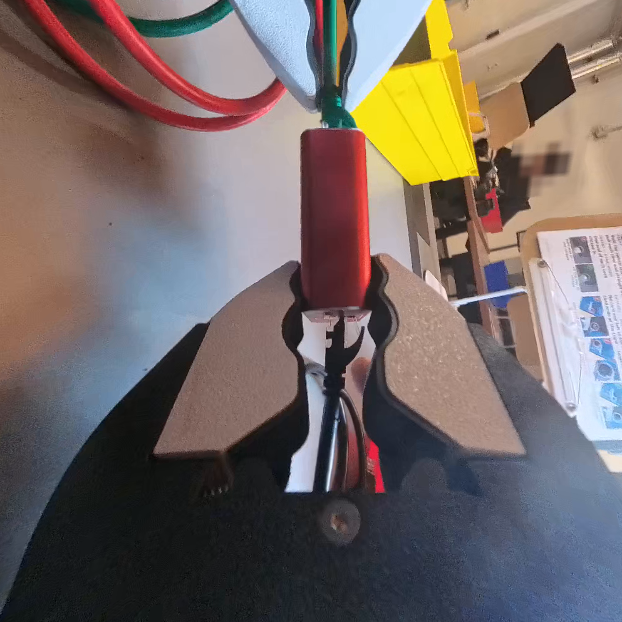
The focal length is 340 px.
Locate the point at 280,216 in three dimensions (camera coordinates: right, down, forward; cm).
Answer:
(-1.8, -6.2, 21.3)

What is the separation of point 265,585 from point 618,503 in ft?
0.185

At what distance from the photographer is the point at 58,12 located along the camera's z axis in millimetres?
117

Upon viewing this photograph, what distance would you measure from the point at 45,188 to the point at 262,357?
3.56 inches

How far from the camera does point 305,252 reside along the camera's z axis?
10.9cm

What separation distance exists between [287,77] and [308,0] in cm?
2.7

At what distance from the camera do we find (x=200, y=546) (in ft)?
0.168

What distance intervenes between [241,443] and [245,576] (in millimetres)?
22

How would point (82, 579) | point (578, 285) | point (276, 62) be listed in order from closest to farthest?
point (82, 579), point (276, 62), point (578, 285)

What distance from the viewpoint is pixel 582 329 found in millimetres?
424

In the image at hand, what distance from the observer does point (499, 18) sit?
3968 mm

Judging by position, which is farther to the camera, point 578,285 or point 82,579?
point 578,285

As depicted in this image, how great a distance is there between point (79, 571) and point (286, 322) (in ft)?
0.199

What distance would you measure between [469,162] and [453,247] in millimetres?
4536

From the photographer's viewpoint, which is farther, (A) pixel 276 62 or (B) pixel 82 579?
(A) pixel 276 62

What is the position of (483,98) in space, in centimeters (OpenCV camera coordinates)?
(252.3, -310.8, 442.7)

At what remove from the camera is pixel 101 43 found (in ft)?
0.422

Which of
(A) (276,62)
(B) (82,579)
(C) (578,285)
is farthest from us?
(C) (578,285)

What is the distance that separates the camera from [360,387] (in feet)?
0.909

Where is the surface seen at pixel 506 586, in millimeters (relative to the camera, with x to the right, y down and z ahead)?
(26, 35, 44)

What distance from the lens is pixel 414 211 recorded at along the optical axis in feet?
1.719

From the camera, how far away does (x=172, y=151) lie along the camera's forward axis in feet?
0.494
